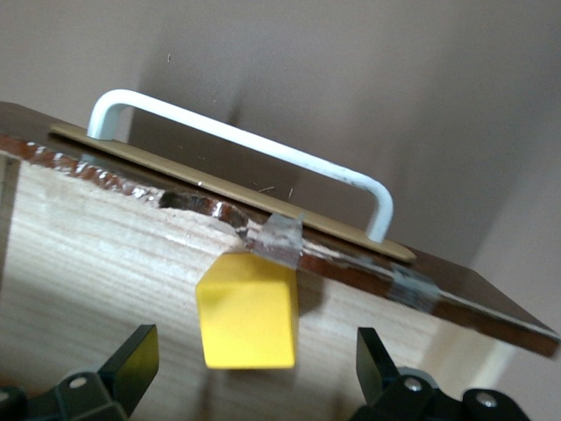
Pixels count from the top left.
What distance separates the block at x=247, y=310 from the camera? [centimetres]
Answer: ~17.1 cm
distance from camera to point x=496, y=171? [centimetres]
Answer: ~30.5 cm
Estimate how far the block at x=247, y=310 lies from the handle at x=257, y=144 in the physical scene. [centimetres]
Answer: ~8.5 cm
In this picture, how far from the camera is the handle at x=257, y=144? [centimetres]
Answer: ~17.7 cm
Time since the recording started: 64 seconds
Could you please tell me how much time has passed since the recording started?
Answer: 64 seconds
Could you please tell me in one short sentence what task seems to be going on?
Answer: The gripper seems to be reaching towards a yellow block.
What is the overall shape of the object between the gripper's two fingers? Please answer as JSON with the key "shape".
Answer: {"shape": "cube"}
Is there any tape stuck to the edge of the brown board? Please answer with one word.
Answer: Yes
